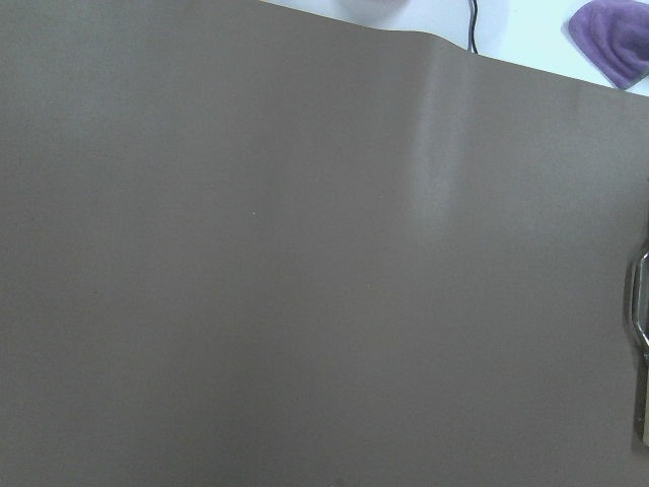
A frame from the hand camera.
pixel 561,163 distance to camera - 428 mm
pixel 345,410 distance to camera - 371 mm
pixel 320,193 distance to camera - 419 mm
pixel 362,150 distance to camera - 430 mm
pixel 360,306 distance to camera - 393 mm
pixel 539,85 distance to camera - 449 mm
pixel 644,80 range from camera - 569 mm
